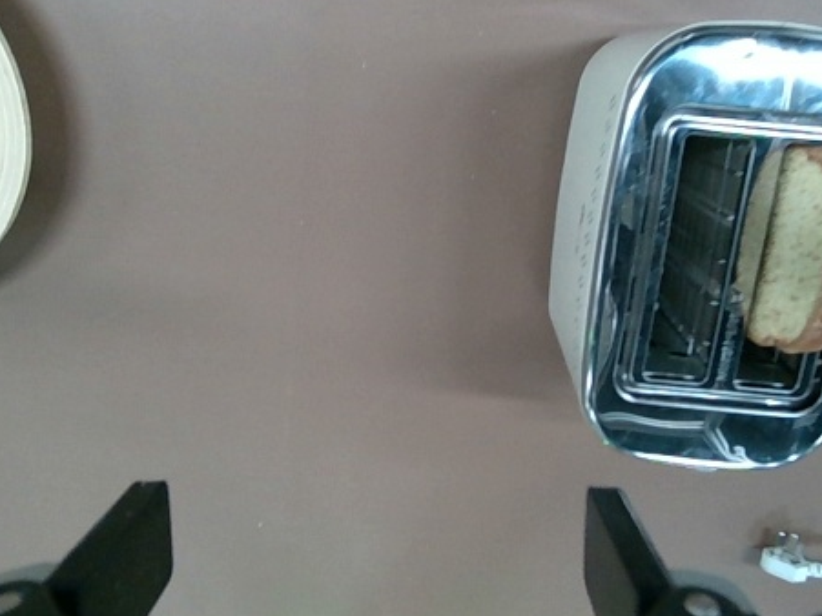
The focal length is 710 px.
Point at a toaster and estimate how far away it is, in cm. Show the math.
Position in the image: (684, 110)
Endpoints: (681, 463), (760, 23)
Size in pixels = sqrt((760 - 681)^2 + (463 - 23)^2) = 447 px
Physical size: about 24.6 cm
Distance from the camera = focal length * physical size / size in pixels = 710 * 24.6 / 447 = 39.1 cm
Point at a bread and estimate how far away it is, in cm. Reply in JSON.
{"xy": [804, 243], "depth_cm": 34.5}
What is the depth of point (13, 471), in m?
0.638
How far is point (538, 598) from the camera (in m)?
0.656
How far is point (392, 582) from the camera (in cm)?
65.6
